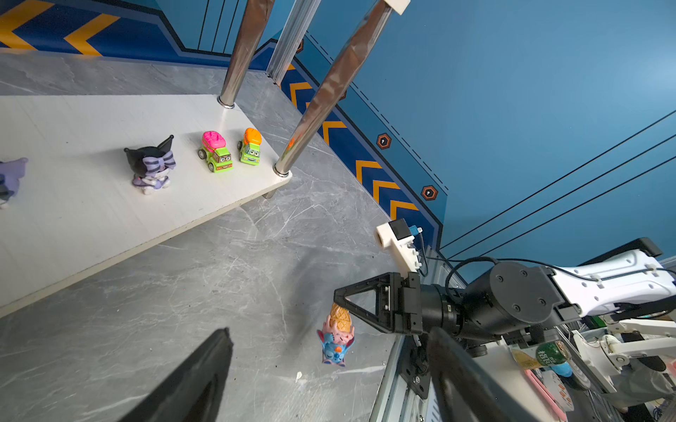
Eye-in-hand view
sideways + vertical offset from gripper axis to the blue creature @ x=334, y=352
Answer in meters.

0.010 to the right; 0.219 down

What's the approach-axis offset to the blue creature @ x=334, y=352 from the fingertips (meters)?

0.141

